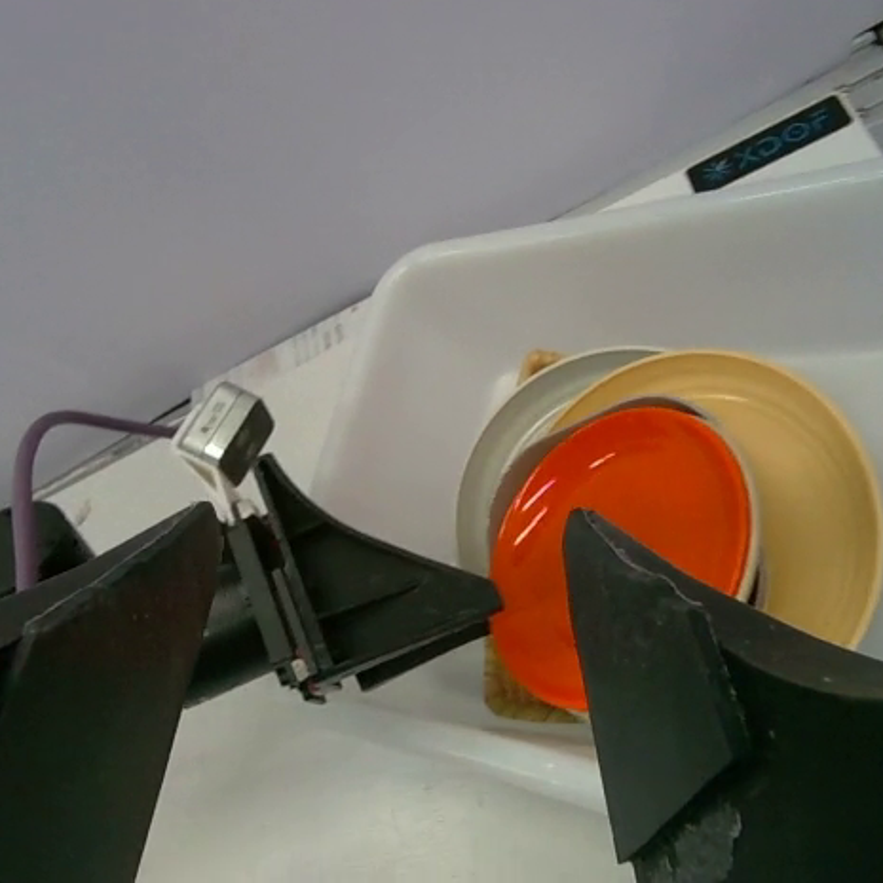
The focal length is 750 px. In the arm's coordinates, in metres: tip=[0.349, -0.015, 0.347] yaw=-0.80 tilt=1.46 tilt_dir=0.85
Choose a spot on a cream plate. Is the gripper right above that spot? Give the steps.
Cream plate: at (821, 466)
Where the gripper would land: (764, 747)
Error right in the image ≈ 0.067 m
Error up in the image ≈ 0.104 m
Image right, in the arm's axes = (cos(yaw), sin(yaw)) = (cos(-0.80), sin(-0.80)) = (0.697, -0.717)
Image up, in the arm's axes = (-sin(yaw), cos(yaw)) = (0.717, 0.697)
Move = error right × image right + error up × image up = 0.067 × (0.697, -0.717) + 0.104 × (0.717, 0.697) = (0.121, 0.024) m
Goal = tip + move = (0.349, -0.015) + (0.121, 0.024) = (0.470, 0.009) m
Length of the move = √(0.121² + 0.024²) = 0.123 m
Lined up (within 0.02 m)? 0.123 ≥ 0.02, so no
